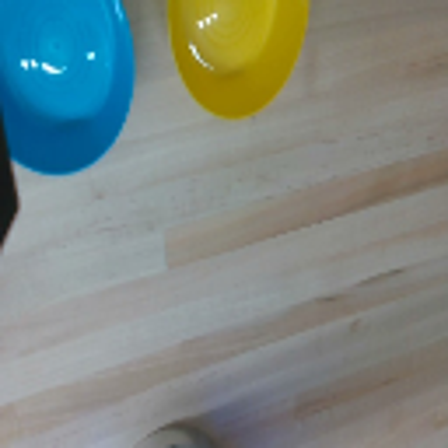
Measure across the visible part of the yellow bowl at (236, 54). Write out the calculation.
Physical span ≈ 10.4 cm
Opposite edges: (176, 59), (295, 59)
Span in the image = 295 − 176 = 119 px
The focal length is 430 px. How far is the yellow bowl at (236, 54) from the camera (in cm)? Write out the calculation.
Distance from the camera = focal length × physical span / span in the image = 430 × 10.4 / 119 = 37.6 cm
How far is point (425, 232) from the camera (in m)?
0.539
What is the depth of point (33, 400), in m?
0.465
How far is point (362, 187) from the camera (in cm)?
48.9
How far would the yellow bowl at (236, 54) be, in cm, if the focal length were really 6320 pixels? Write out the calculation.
Distance from the camera = focal length × physical span / span in the image = 6320 × 10.4 / 119 = 552.3 cm
